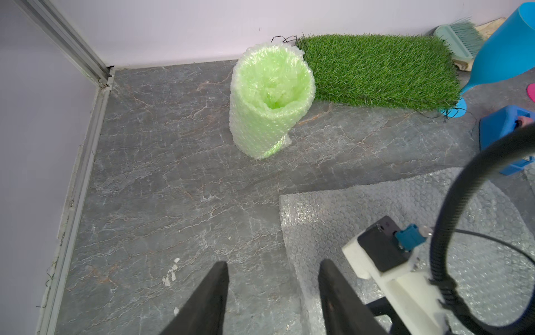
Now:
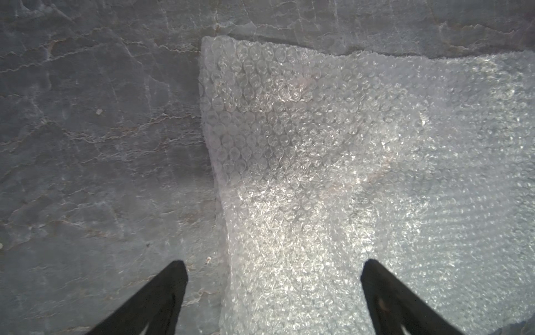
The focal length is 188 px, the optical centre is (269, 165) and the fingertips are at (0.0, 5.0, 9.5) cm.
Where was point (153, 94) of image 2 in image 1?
[253, 225]
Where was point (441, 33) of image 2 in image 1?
[393, 169]
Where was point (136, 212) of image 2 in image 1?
[246, 294]
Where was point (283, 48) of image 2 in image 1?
[315, 192]
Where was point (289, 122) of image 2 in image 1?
[325, 227]
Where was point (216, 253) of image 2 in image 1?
[291, 321]
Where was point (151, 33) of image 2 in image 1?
[251, 198]
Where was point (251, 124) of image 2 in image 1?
[305, 231]
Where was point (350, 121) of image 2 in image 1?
[358, 221]
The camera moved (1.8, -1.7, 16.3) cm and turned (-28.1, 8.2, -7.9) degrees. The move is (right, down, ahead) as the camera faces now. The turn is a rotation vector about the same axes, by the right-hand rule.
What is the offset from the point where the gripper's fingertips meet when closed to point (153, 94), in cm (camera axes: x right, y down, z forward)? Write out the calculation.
Same point in image 1: (253, 225)
Lens distortion: small
Without the rotation = (253, 225) rotated by (28.1, -8.2, 7.9) degrees = (224, 126)
Disparity in x = 224 - 153 = 71 px
Pixels from centre = 224 - 269 = -45 px
Depth = (focal length * move right - pixels from centre * move ahead) / disparity = (188 * 1.8 - (-45) * 16.3) / 71 = (338.4 - (-733.5)) / 71 = 1071.9 / 71 = 15.1 cm
Right of the camera: about -9.4 cm
Down from the camera: about -5.4 cm
From the fingertips = (right, down, depth) - fingertips = (-9.4, -5.4, 15.1) - (0.0, 5.0, 9.5) = (-9.4, -10.4, 5.6) cm
Between the fingers? no
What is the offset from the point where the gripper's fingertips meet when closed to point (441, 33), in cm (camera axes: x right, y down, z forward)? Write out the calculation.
Same point in image 1: (393, 169)
Lens distortion: small
Without the rotation = (393, 169) rotated by (28.1, -8.2, 7.9) degrees = (371, 90)
Disparity in x = 371 - 441 = -70 px
Pixels from centre = 371 - 269 = 102 px
Depth = (focal length * move right - pixels from centre * move ahead) / disparity = (188 * 1.8 - 102 * 16.3) / (-70) = (338.4 - 1662.6) / (-70) = -1324.2 / (-70) = 18.9 cm
Right of the camera: about 17.4 cm
Down from the camera: about -12.4 cm
From the fingertips = (right, down, depth) - fingertips = (17.4, -12.4, 18.9) - (0.0, 5.0, 9.5) = (17.4, -17.4, 9.4) cm
Between the fingers? no
